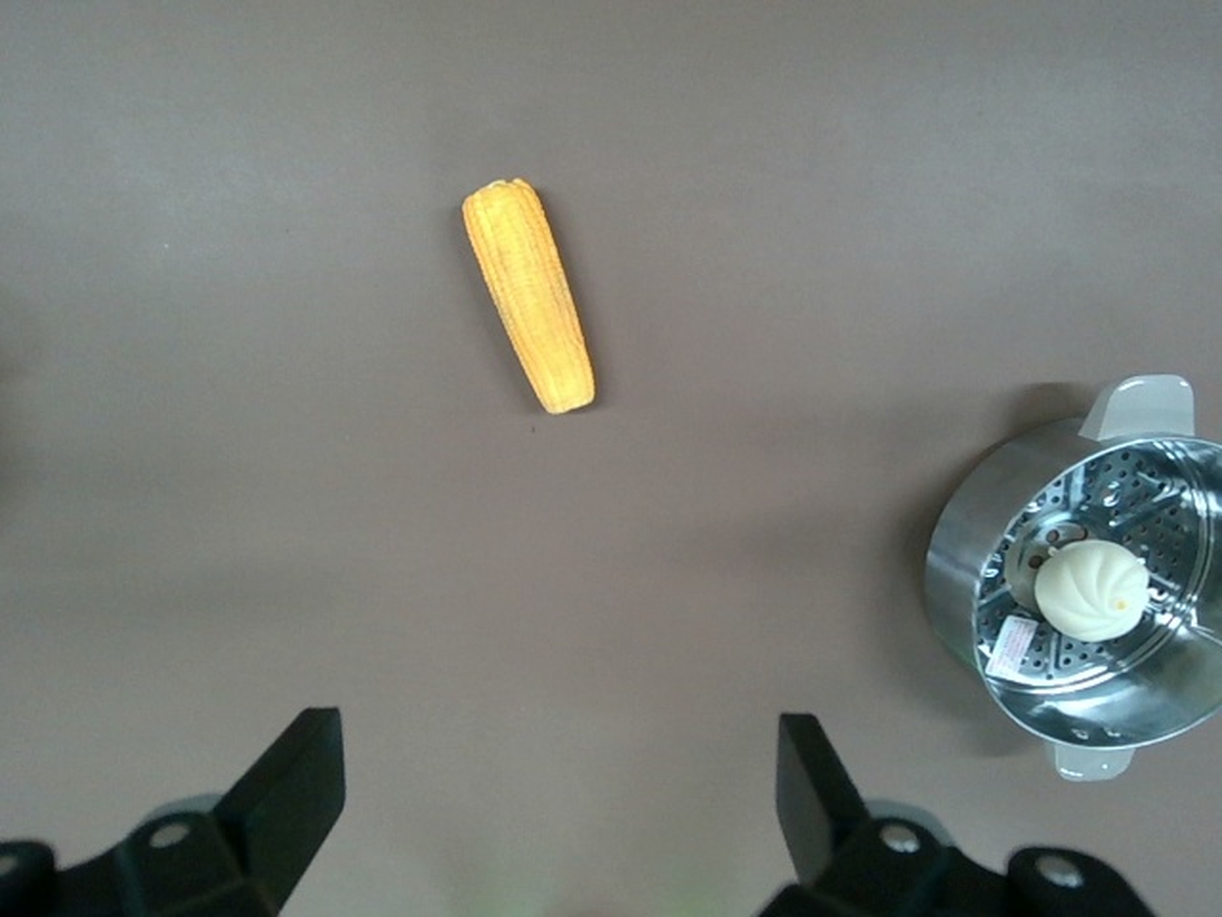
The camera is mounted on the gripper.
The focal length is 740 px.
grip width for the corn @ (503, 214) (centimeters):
5
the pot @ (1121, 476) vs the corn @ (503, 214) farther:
pot
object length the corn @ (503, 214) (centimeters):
15
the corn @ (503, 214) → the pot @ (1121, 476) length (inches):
20
